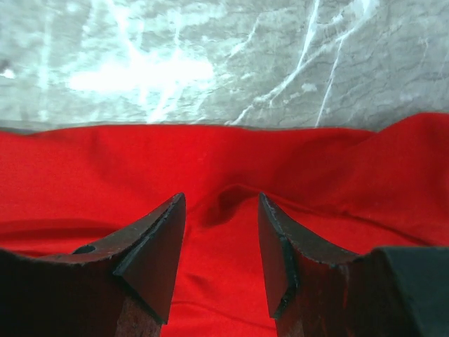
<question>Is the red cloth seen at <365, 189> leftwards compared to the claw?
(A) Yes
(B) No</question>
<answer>B</answer>
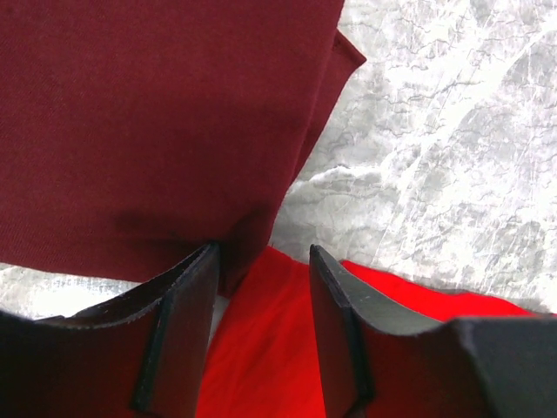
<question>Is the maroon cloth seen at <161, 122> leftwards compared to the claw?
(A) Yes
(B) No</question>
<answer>A</answer>
